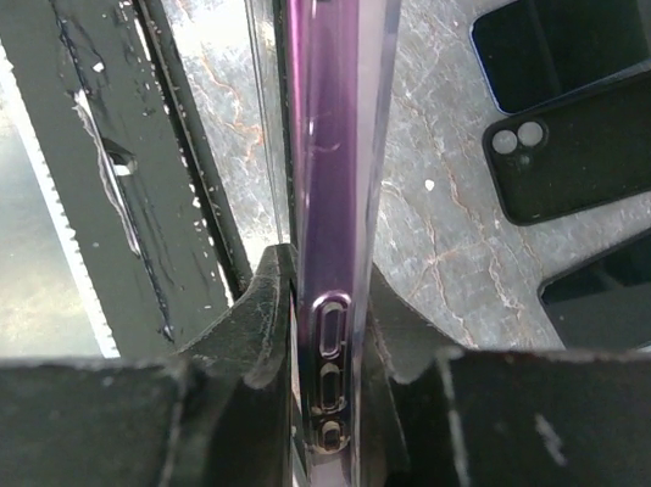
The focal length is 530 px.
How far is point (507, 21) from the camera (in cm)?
34.8
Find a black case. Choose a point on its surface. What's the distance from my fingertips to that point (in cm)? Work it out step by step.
Where the fingertips would meet: pixel (327, 258), depth ≈ 14.9 cm
Black case: pixel (639, 134), depth ≈ 34.8 cm
Ahead = object depth - fingertip depth = 34.8 - 14.9 = 19.9 cm
Right of the fingertips ≈ 20.6 cm
Down from the fingertips ≈ -5.9 cm
Distance = √(ahead² + right² + down²) = √(19.9² + 20.6² + (-5.9)²) = 29.2 cm
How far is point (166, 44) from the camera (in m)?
0.39
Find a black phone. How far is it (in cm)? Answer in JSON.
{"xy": [632, 9], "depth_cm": 33.3}
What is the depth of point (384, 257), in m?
0.39
